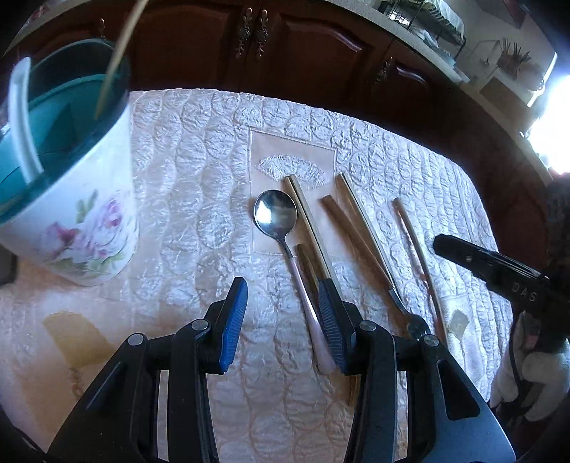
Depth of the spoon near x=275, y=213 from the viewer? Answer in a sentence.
The spoon near x=275, y=213 sits 19.2cm from the camera.
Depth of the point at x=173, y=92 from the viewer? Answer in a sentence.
The point at x=173, y=92 sits 18.0cm from the camera.
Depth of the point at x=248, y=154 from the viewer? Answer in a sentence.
The point at x=248, y=154 sits 21.2cm from the camera.
